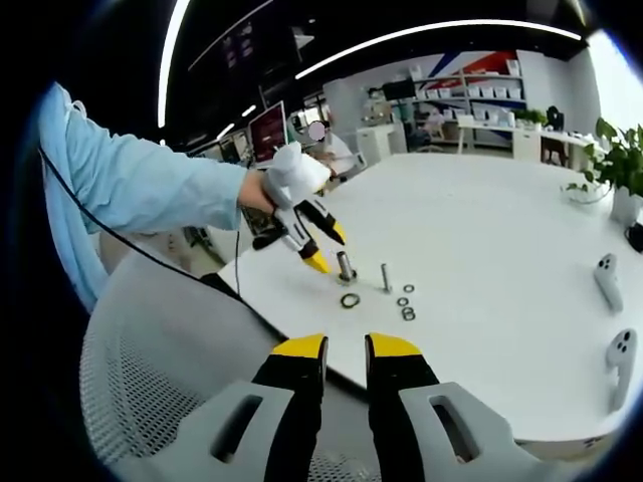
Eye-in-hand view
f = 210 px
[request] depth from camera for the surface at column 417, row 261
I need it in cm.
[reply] 40 centimeters
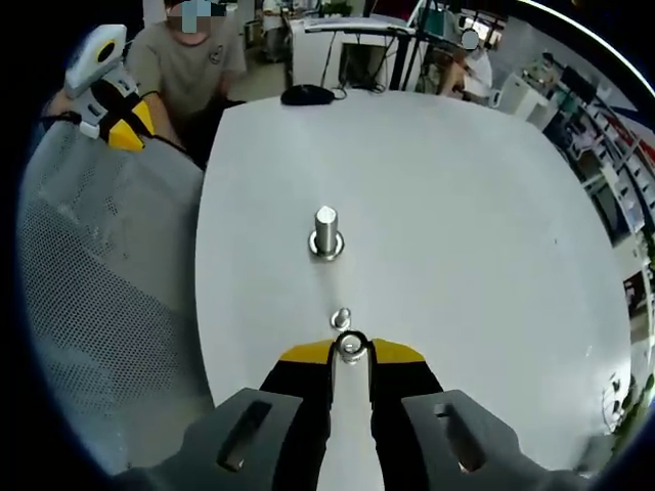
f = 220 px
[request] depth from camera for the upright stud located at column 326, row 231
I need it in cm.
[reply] 19 centimeters
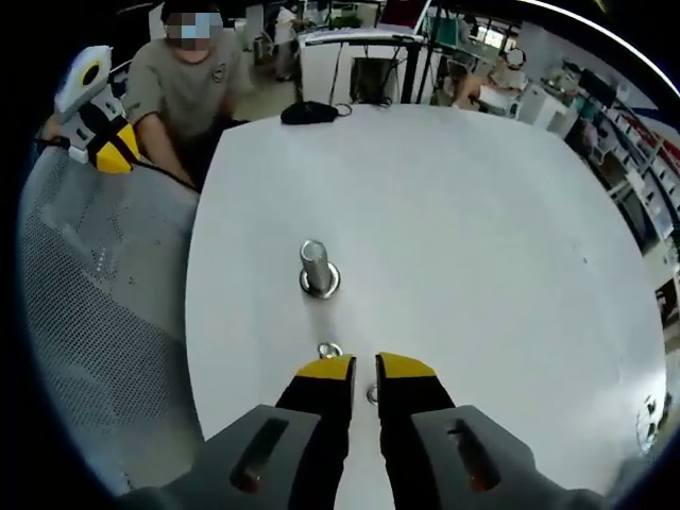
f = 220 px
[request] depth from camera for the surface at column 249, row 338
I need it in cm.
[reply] 19 centimeters
